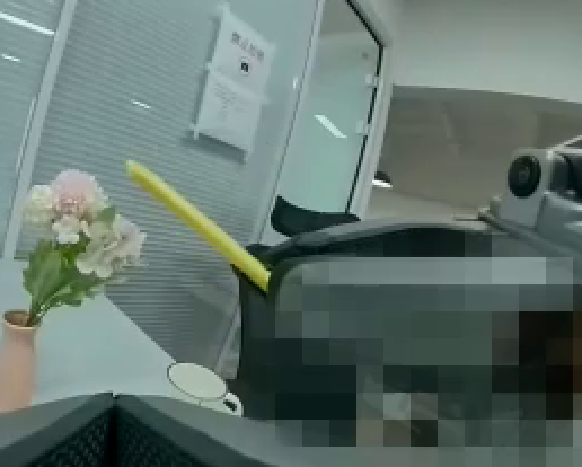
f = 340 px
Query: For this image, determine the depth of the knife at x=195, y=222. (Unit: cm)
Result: Looks like 12.2 cm.
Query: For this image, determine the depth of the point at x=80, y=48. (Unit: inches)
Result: I'd estimate 28.4 in.
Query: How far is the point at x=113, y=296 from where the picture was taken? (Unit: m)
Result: It's 1.029 m away.
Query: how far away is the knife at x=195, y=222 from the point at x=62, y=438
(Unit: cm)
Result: That's roughly 8.3 cm.
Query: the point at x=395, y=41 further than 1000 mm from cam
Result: yes
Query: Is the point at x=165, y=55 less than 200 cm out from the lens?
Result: yes
